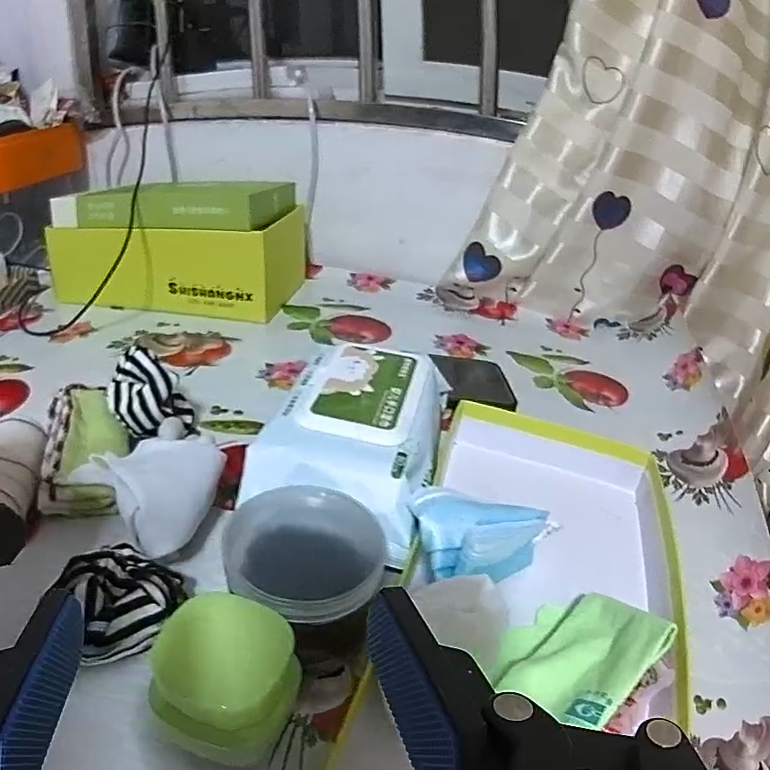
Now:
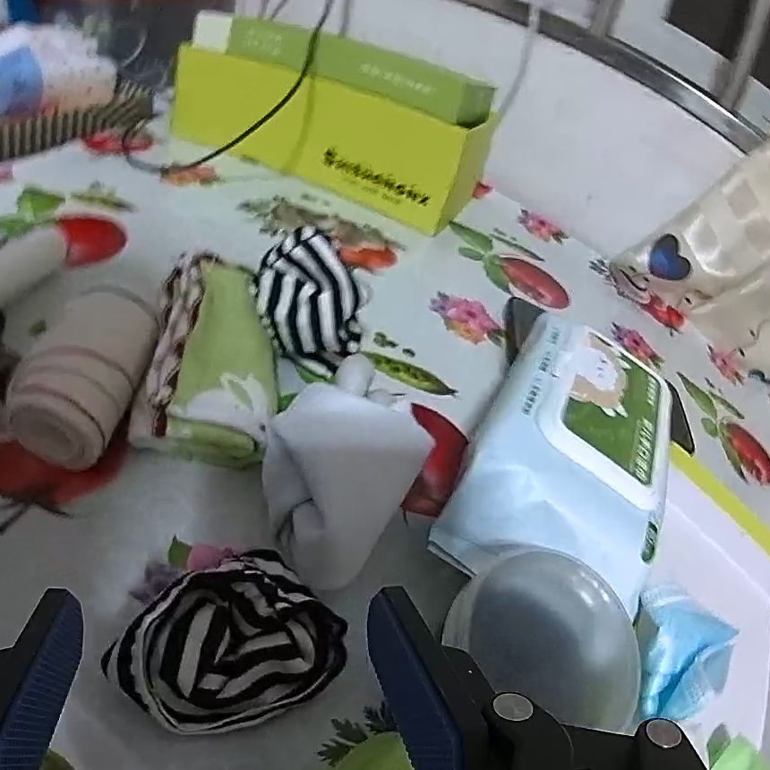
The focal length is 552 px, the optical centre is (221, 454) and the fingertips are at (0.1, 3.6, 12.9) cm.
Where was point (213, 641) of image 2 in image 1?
[91, 600]
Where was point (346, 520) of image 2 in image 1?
[161, 509]
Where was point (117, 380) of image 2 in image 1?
[23, 473]
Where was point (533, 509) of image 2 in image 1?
[295, 470]
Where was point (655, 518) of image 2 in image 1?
[405, 449]
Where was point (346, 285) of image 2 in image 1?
[159, 375]
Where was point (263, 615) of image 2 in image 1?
[122, 578]
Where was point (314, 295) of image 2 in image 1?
[140, 389]
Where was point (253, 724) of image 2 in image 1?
[136, 651]
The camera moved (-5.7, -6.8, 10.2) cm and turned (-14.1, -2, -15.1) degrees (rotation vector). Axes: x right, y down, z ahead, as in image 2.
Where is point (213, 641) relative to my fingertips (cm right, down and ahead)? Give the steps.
Same point in image 1: (91, 600)
Lens distortion: small
With the camera's turn undone = (91, 600) rotated by (14.1, 2, 15.1) degrees = (99, 427)
Shift in y = 427 - 641 = -214 px
Pixels from centre = 427 - 454 = -27 px
Depth = (focal length * move down - pixels from centre * move ahead) / shift = (552 * (-6.8) - (-27) * 10.2) / (-214) = (-3753.6 - (-275.4)) / (-214) = -3478.2 / (-214) = 16.3 cm
Right of the camera: about -0.2 cm
Down from the camera: about 5.7 cm
From the fingertips = (right, down, depth) - fingertips = (-0.2, 5.7, 16.3) - (0.1, 3.6, 12.9) = (-0.3, 2.1, 3.4) cm
Between the fingers? no
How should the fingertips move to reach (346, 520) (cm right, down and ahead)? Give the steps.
Same point in image 1: (161, 509)
Lens distortion: small
With the camera's turn undone = (161, 509) rotated by (14.1, 2, 15.1) degrees = (185, 359)
Shift in x = 185 - 346 = -161 px
Pixels from centre = 185 - 221 = -36 px
Depth = (focal length * move right - pixels from centre * move ahead) / shift = (552 * (-5.7) - (-36) * 10.2) / (-161) = (-3146.4 - (-367.2)) / (-161) = -2779.2 / (-161) = 17.3 cm
Right of the camera = (x - centre x) * depth / focal length = (346 - 221) * 17.3 / 552 = 3.9 cm
Down from the camera = (y - centre y) * depth / focal length = (520 - 454) * 17.3 / 552 = 2.1 cm
From the fingertips = (right, down, depth) - fingertips = (3.9, 2.1, 17.3) - (0.1, 3.6, 12.9) = (3.8, -1.5, 4.4) cm
Between the fingers? no
